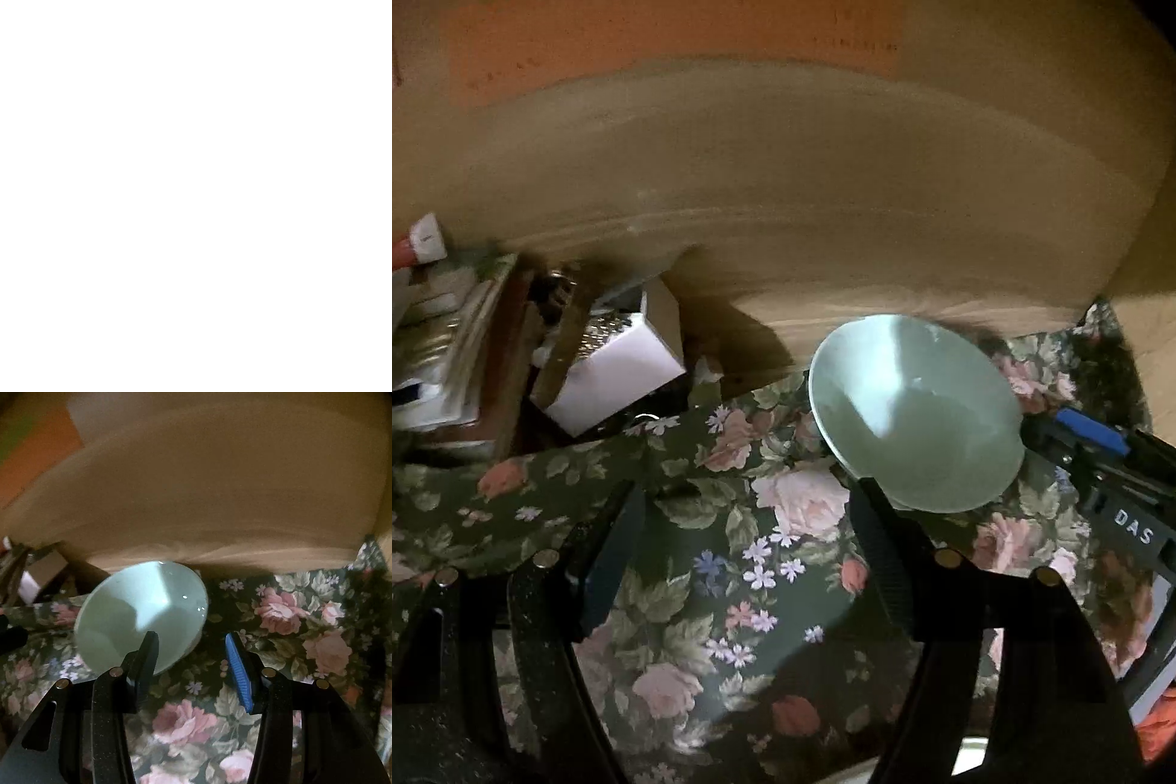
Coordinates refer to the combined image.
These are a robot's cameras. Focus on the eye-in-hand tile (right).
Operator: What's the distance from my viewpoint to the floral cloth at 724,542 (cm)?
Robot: Approx. 19.2 centimetres
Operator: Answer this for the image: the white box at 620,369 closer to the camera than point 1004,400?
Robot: Yes
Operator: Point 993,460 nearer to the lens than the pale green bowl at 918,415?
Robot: Yes
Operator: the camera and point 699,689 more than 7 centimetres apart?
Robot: Yes
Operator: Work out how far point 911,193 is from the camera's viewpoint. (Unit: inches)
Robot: Approx. 7.3 inches
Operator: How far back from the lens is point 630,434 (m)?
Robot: Approx. 0.152 metres
